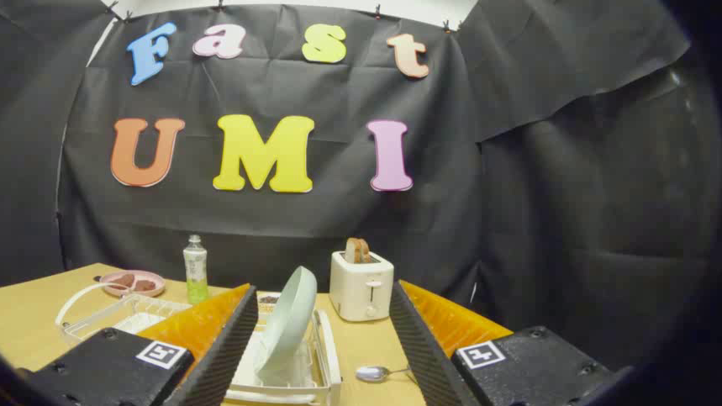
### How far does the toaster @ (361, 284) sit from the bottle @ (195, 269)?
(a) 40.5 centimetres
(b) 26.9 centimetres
a

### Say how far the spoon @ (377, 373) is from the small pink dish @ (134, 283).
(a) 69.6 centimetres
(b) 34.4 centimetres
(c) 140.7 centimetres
a

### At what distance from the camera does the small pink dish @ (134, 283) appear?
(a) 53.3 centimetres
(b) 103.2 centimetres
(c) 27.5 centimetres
a

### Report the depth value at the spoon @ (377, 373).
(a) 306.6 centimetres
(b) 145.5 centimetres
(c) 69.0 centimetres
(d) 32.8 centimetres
d

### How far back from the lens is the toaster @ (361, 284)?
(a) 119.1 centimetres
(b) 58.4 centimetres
b

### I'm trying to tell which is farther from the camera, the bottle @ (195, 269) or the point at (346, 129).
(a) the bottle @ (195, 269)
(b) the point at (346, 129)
b

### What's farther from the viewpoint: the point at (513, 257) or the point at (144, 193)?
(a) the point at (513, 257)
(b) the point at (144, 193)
a

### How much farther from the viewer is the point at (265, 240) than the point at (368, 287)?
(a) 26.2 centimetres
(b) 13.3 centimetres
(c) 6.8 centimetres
a

